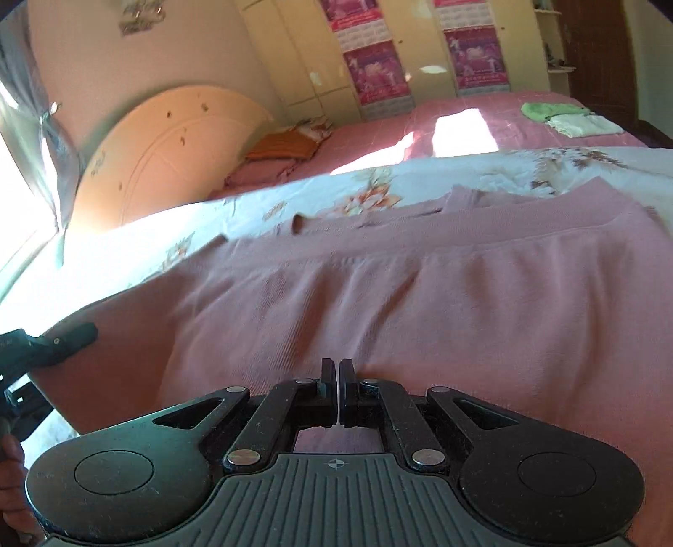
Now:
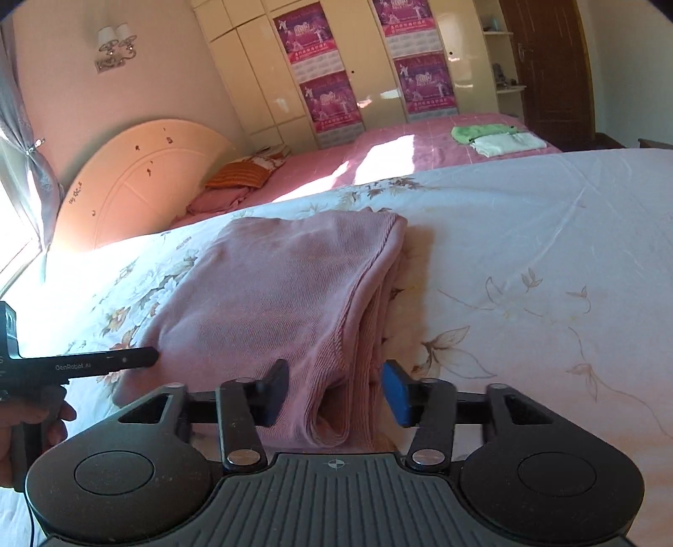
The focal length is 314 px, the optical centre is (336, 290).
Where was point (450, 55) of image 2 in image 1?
[502, 30]
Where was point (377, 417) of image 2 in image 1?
out of view
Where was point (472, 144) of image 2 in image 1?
[548, 122]
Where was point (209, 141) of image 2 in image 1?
[247, 110]
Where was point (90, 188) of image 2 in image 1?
[115, 158]
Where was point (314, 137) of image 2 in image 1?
[358, 109]
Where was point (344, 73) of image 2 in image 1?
[390, 43]
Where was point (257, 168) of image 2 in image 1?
[303, 138]
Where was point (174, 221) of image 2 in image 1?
[212, 194]
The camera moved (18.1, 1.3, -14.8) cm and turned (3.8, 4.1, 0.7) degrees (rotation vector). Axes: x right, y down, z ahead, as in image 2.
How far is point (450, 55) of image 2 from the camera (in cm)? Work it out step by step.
In image 1: (502, 30)
Lens distortion: too large to triangulate
Depth: about 168.4 cm
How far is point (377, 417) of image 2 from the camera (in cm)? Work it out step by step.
In image 1: out of view, so can't triangulate
Depth: about 17.8 cm
